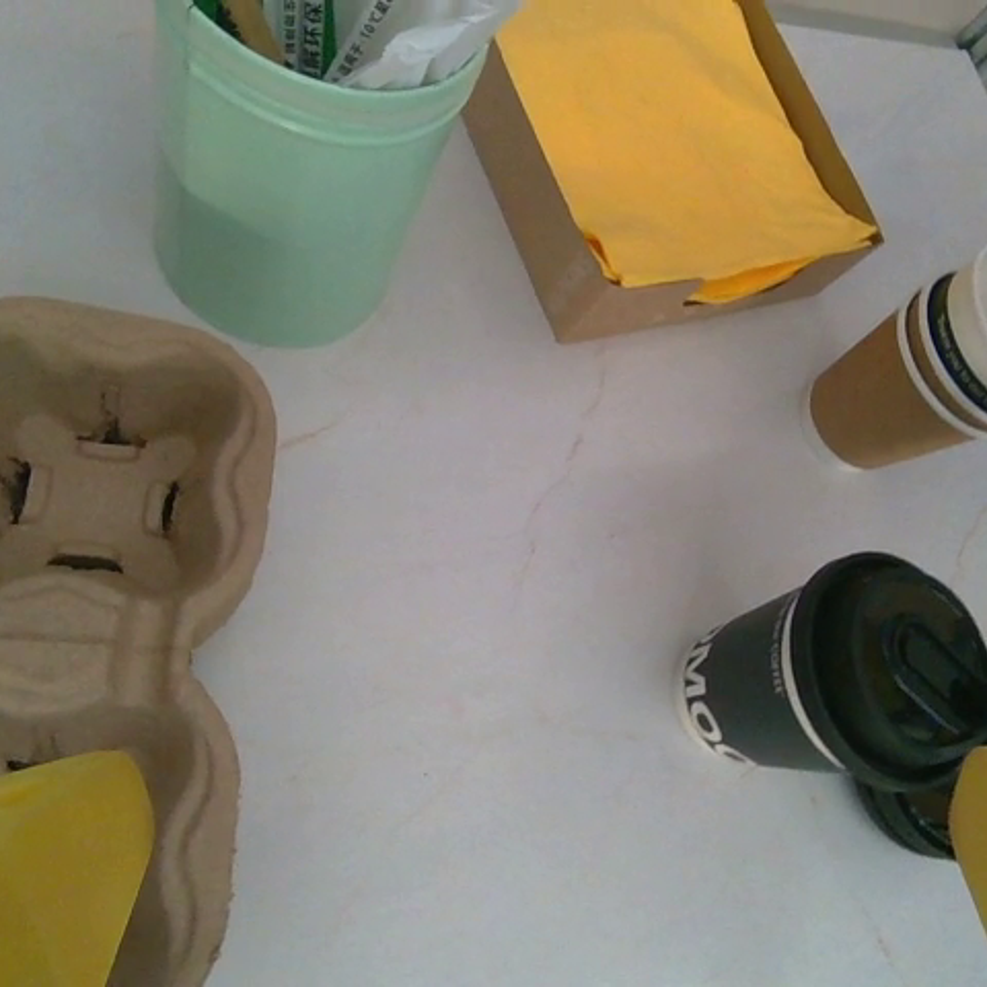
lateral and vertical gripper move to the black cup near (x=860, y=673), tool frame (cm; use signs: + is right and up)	[11.0, -10.6]
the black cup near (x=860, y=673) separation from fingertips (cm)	22.0
